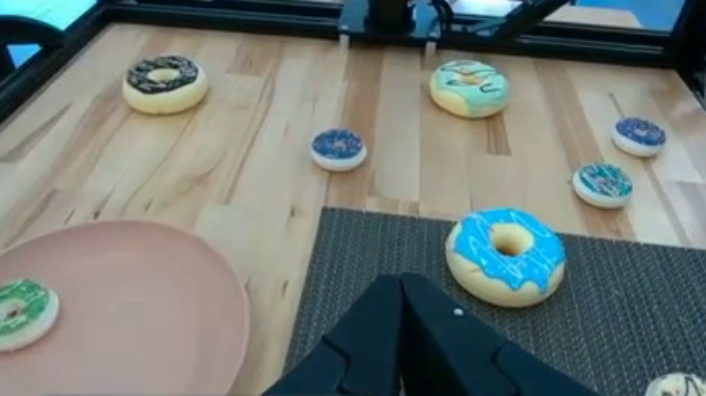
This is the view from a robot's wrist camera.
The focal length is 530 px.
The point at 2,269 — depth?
344 mm

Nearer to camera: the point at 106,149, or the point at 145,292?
The point at 145,292

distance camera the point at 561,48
658 mm

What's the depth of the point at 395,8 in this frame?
648 mm

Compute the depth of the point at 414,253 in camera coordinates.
400 mm

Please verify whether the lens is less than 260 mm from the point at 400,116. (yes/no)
No

